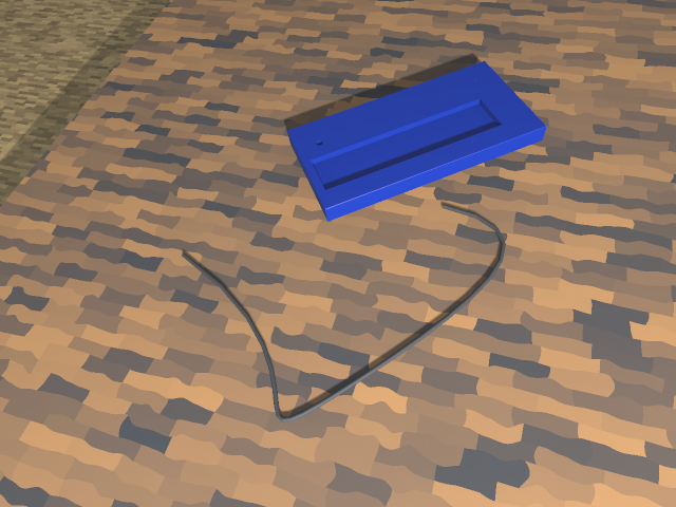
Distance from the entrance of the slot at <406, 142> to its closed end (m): 0.006
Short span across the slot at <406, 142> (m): 0.037
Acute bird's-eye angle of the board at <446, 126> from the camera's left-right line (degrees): 21
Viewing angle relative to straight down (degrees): 33
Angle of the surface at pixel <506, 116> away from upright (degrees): 90
